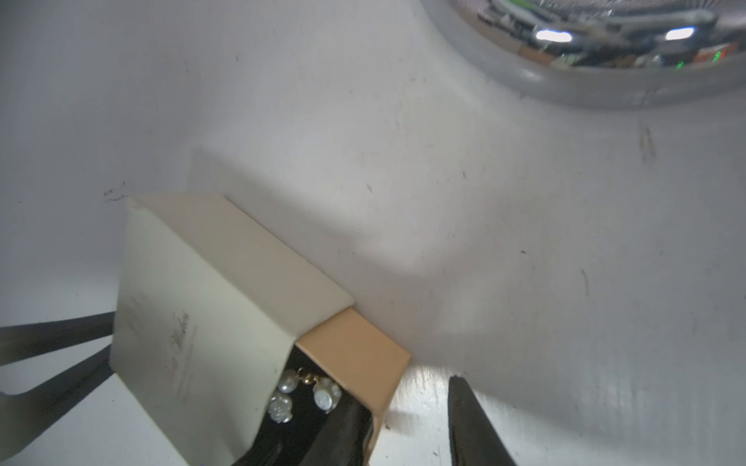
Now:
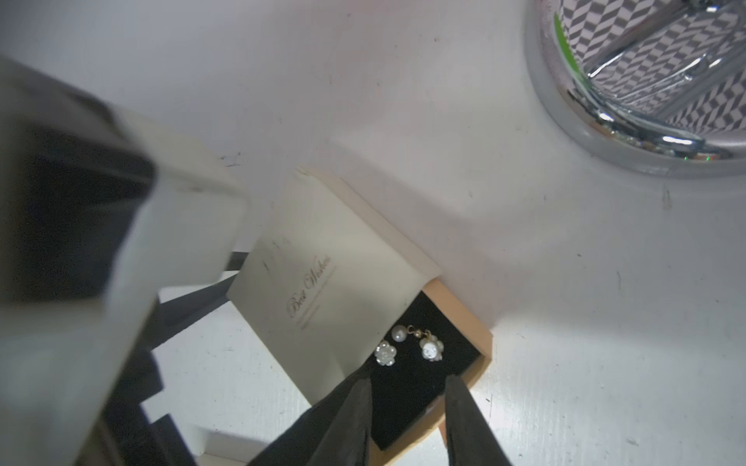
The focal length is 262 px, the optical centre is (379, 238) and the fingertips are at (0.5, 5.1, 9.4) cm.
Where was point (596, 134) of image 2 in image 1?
[528, 65]
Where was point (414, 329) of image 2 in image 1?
[304, 373]
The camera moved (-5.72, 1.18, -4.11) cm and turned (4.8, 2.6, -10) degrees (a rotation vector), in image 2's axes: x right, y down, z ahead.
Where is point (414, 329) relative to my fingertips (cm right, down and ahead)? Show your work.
Same point in image 1: (304, 373)
Lens distortion: small
Without the rotation = (304, 373) rotated by (-4.8, -2.6, 10) degrees = (261, 387)
Shift in x = 261 − 414 = -153 px
Pixels from centre = 261 − 379 = -118 px
Depth = (focal length × move right − pixels from centre × move ahead) ÷ shift = (262 × (-5.72) − (-118) × (-4.11)) ÷ (-153) = (-1498.64 − 484.98) ÷ (-153) = -1983.62 ÷ (-153) = 13.0 cm
Right of the camera ≈ 1.7 cm
Down from the camera ≈ 4.2 cm
From the fingertips = (right, down, depth) − fingertips = (1.7, 4.2, 13.0) − (0.5, 5.1, 9.4) = (1.2, -0.9, 3.6) cm
Between the fingers? no
